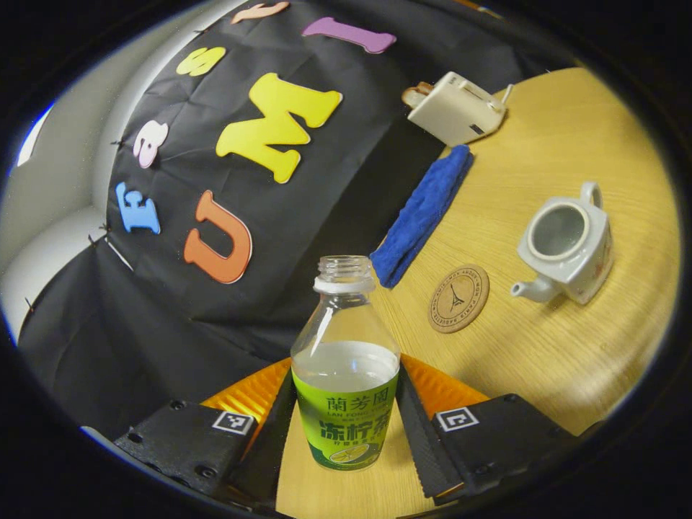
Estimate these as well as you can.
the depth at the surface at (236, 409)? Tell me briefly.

About 0.068 m.

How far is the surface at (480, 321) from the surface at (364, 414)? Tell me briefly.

0.142 m or so.

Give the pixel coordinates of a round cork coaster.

(458, 298)

